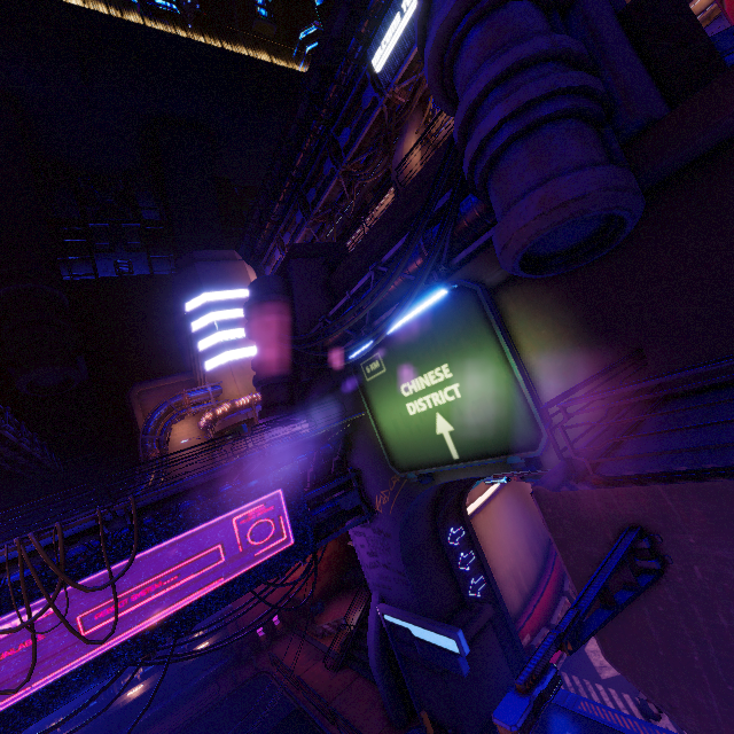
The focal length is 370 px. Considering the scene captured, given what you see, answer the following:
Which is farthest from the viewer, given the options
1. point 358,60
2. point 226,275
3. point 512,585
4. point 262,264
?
point 262,264

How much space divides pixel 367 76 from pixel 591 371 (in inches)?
1324

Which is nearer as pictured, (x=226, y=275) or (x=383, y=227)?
(x=383, y=227)

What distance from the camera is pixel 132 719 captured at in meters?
28.3

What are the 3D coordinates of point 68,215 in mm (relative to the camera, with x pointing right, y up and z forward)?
(-45816, 23304, 56281)

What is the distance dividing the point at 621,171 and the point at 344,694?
30.0 meters

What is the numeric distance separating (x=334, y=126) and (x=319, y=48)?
5.86m

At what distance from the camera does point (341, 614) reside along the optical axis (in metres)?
33.6

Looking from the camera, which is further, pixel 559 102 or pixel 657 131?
pixel 657 131

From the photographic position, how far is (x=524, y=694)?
3107 millimetres

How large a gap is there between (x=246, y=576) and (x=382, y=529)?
23.4 ft

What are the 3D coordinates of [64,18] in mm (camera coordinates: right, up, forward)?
(-40246, 46355, 48875)

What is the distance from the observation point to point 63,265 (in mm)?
57688

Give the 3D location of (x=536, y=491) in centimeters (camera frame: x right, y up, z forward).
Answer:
(273, -201, 591)

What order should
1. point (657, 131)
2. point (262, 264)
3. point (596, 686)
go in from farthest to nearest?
point (262, 264) > point (596, 686) > point (657, 131)

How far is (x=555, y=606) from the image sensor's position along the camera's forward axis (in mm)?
23594

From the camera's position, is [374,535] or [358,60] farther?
[358,60]

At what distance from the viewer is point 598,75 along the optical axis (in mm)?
7551

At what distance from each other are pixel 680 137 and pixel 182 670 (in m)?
43.8

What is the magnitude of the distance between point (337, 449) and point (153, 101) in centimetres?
6474

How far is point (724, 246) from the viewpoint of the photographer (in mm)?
7207

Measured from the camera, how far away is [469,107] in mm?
7672

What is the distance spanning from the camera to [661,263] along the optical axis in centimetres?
801
